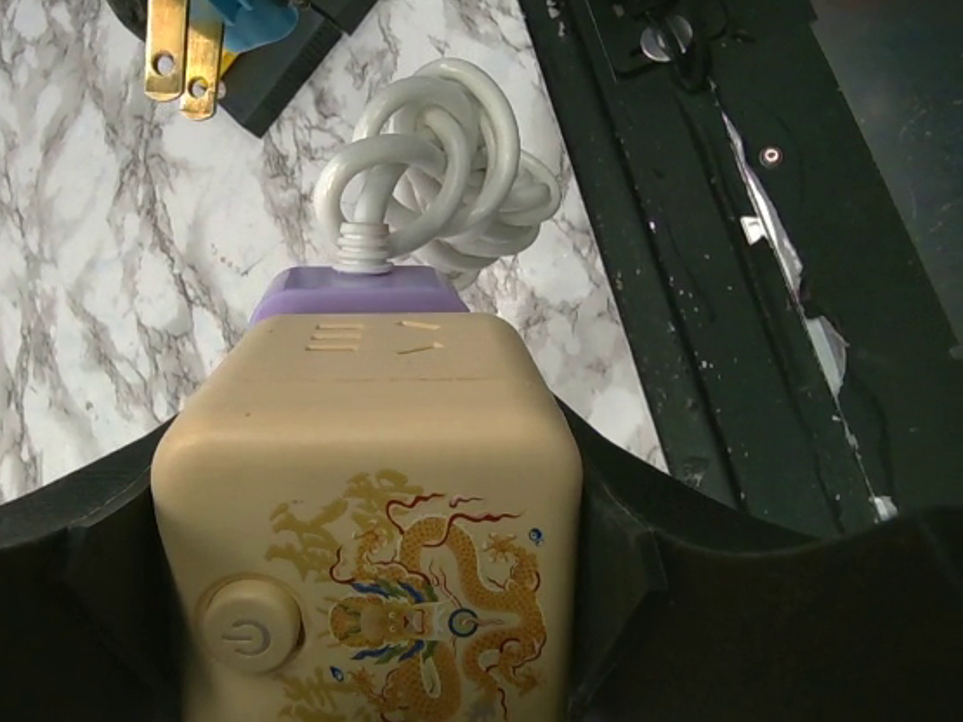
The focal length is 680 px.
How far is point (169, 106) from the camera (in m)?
0.565
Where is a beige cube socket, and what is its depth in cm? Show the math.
Position in the image: (366, 483)
Endpoints: (158, 518), (576, 518)
Size in pixels = 576 − 158 = 418 px
Real size ≈ 5.4 cm
Distance = focal length × real size / size in pixels = 680 × 5.4 / 418 = 8.8 cm
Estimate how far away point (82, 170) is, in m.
0.591
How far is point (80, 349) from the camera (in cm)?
56.3
